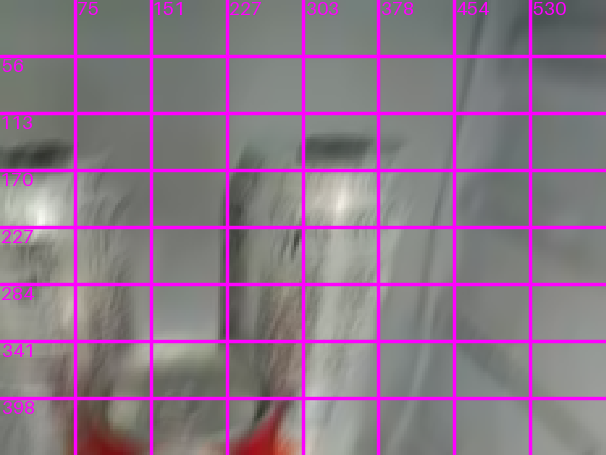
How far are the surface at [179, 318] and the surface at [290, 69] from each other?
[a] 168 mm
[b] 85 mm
a
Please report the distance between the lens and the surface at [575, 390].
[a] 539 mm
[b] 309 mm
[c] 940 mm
b
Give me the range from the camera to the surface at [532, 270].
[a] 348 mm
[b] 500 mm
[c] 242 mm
a
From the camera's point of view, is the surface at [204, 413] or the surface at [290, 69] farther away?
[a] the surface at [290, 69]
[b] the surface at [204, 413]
a
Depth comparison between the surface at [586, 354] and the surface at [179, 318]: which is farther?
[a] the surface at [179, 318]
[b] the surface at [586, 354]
a
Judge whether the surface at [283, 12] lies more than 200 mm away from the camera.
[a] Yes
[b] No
a
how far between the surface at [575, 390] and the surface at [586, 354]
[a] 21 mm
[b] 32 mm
a
